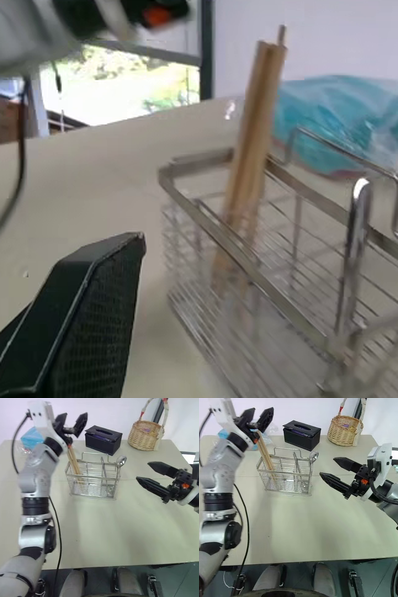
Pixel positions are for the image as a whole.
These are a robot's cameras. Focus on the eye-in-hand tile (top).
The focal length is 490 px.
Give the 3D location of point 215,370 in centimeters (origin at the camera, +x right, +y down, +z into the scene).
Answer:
(1.3, 12.7, 35.4)

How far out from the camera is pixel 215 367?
1.168ft

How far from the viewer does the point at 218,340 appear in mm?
368

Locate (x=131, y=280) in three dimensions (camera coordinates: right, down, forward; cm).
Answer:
(-1.3, 1.5, 9.2)

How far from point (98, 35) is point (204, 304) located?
0.690 feet

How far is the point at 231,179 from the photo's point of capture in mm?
365

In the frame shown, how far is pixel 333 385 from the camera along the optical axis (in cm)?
23.4

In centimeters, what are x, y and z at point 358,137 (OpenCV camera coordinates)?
(21.4, -8.3, 64.7)

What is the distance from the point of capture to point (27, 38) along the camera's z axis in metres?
0.263

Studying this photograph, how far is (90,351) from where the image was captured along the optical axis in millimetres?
70

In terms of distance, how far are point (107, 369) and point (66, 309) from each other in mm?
15

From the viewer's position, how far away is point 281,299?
0.218 metres

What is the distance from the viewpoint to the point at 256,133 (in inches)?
14.20

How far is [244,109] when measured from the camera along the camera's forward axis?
0.364m
